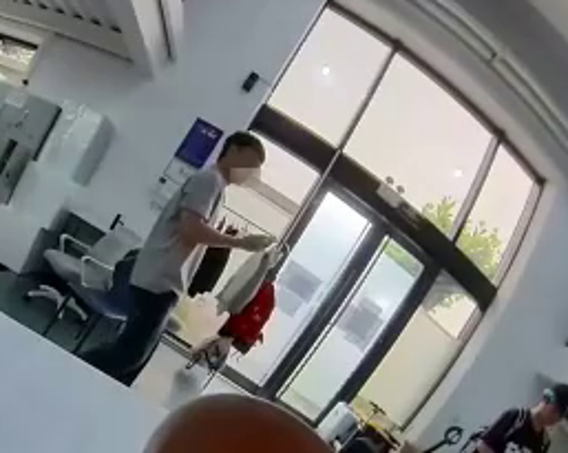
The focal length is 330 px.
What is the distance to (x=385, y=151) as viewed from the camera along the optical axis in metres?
4.16

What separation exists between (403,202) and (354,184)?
2.048ft

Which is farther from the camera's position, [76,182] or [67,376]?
[76,182]

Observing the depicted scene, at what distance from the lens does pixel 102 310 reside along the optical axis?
1688 millimetres

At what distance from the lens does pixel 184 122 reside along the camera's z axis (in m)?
3.29

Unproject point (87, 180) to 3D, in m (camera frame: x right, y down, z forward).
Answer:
(-1.821, -0.545, 2.915)

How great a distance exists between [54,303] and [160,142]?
1.87 meters

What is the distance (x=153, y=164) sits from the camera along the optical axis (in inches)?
124.32

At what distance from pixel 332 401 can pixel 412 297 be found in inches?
58.84

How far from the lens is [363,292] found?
3.95 m

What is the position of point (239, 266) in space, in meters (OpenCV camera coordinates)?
(-0.421, 0.384, 3.362)

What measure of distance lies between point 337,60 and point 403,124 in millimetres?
1025

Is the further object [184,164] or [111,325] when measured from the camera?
[184,164]

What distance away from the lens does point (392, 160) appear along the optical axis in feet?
13.69

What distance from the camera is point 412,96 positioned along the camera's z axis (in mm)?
4348

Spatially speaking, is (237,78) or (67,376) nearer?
(67,376)

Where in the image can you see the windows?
(308, 290)

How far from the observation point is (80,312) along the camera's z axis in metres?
2.26
